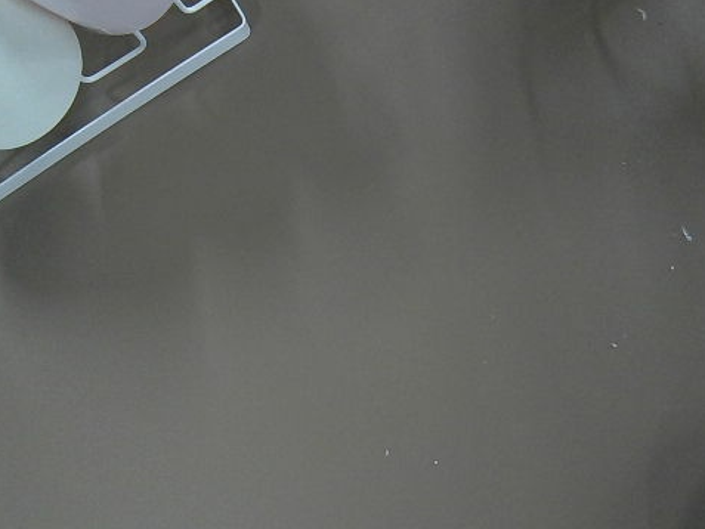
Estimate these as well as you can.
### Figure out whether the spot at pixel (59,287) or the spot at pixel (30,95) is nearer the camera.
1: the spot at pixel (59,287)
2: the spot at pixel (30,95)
2: the spot at pixel (30,95)

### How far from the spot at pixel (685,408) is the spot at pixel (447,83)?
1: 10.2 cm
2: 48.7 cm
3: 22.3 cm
3: 22.3 cm

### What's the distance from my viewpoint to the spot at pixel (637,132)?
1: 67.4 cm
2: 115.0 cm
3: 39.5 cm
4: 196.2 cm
3: 39.5 cm

